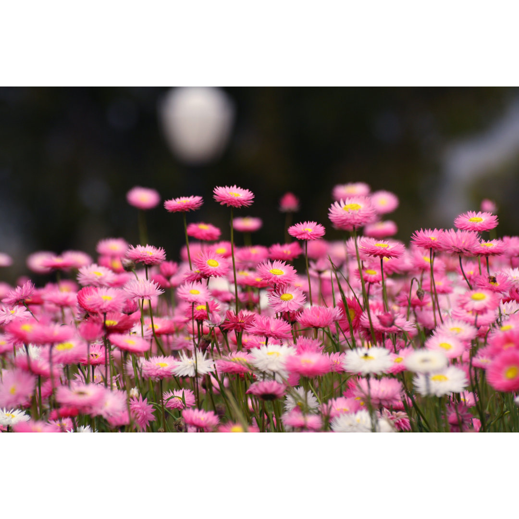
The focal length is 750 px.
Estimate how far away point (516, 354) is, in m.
0.473
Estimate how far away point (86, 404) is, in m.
0.502
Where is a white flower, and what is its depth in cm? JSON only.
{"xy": [441, 382], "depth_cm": 51.1}
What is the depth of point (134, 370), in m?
0.611
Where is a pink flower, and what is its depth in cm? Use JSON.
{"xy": [351, 213], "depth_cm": 57.7}
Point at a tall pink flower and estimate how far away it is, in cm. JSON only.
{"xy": [233, 196], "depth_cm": 58.8}
